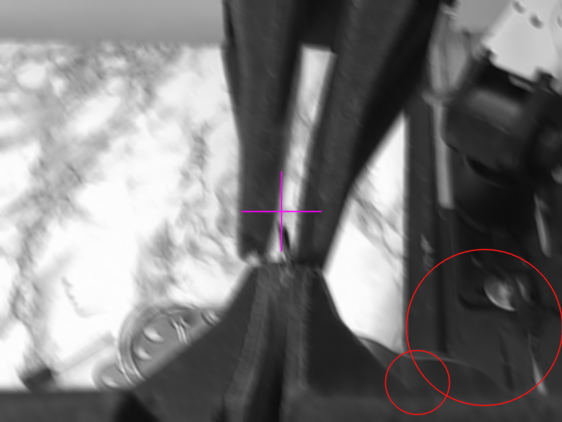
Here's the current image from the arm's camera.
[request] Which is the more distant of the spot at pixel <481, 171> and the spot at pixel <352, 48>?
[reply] That's the spot at pixel <481, 171>.
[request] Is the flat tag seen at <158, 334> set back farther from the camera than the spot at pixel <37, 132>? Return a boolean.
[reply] false
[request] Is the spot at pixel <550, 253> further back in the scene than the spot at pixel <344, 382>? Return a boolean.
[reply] true
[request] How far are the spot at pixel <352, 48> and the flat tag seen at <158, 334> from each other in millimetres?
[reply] roughly 383 millimeters
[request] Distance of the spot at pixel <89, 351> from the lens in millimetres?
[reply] Depth: 477 millimeters.
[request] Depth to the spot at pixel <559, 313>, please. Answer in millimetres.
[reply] Roughly 473 millimeters.
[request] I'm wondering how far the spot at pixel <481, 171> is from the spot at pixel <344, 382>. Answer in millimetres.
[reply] Roughly 445 millimeters in a straight line.
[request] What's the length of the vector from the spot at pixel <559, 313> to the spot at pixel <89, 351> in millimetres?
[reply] ~351 millimeters
